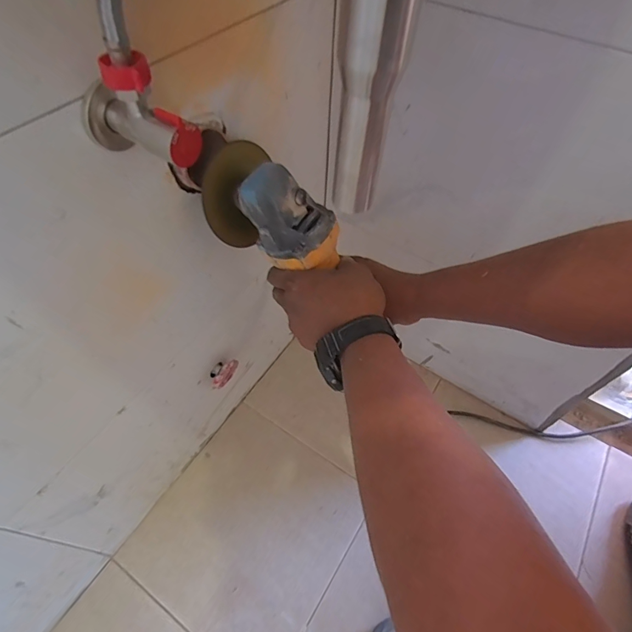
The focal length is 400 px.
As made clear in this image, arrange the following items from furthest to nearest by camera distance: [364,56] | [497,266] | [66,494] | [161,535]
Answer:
1. [161,535]
2. [66,494]
3. [497,266]
4. [364,56]

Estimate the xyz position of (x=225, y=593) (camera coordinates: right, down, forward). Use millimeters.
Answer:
(-130, 399, 576)

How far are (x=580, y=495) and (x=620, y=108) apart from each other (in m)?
0.59

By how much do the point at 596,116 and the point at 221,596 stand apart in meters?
0.74

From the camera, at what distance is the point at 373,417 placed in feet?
0.88

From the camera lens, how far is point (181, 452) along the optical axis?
24.38 inches

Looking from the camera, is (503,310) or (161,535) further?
(161,535)

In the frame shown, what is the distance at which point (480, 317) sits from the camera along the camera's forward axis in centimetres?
38.8

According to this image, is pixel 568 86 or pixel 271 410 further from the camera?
pixel 271 410

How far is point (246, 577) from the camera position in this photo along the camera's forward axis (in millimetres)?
590

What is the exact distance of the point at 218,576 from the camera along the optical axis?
58.6 cm

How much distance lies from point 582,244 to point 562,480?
0.54 m

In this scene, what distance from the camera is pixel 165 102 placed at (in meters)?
0.30

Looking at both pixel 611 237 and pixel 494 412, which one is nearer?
pixel 611 237

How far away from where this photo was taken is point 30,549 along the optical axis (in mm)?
422

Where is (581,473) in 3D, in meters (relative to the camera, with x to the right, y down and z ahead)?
(0.454, 0.269, 0.684)

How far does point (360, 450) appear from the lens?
272mm

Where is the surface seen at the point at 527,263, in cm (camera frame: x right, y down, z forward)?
(17.7, -4.4, 33.4)

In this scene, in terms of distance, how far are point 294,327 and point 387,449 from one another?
17.6 cm

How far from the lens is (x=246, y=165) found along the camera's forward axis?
0.40 m

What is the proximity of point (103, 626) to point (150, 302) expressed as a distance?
0.47m

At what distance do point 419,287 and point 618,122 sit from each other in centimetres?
22.9

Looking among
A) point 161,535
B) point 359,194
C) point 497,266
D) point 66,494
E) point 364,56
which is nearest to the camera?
point 364,56
